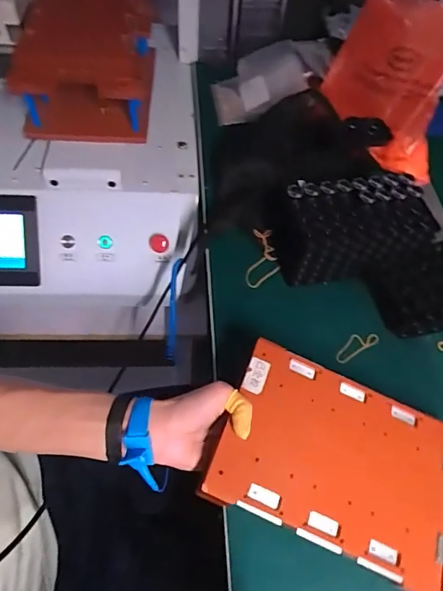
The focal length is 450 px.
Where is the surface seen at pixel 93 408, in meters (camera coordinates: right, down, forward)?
(-0.126, 0.111, 0.447)

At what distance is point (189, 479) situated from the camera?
0.543 metres

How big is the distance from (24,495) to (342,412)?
1.119 ft

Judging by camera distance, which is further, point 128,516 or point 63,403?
point 128,516

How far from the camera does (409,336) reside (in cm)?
59.9

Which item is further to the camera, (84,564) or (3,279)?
(3,279)

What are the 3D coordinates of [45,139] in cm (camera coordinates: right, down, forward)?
(-27.9, -24.6, 70.1)

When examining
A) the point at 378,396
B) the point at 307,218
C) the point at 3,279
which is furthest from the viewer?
the point at 3,279

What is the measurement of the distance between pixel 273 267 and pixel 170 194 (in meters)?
0.214

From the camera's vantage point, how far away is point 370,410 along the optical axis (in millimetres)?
485

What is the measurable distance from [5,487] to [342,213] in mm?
500

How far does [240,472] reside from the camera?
16.75 inches

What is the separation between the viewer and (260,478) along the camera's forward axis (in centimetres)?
42.7

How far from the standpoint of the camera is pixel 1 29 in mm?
685

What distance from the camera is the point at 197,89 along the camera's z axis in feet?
2.788

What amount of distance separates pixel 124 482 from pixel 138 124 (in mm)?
520

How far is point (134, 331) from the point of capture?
2.616 ft

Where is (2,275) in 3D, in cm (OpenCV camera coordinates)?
(-34.6, -3.2, 70.9)

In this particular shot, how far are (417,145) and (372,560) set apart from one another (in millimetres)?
583

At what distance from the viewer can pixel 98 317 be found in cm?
77.5

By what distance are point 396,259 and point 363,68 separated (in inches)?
12.35

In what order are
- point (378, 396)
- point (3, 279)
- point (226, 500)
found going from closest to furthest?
point (226, 500)
point (378, 396)
point (3, 279)

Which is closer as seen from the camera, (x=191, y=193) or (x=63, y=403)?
(x=63, y=403)
